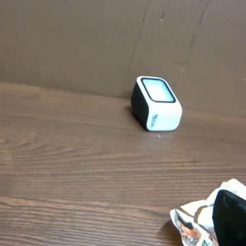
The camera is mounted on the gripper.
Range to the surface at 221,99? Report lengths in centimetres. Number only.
69.9
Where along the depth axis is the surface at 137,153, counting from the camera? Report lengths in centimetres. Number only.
43.0
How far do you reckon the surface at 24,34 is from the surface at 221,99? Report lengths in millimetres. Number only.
579
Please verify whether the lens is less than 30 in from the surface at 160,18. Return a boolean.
True
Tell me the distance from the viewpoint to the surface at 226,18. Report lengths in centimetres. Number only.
58.0
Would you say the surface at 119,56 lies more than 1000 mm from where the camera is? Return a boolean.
False
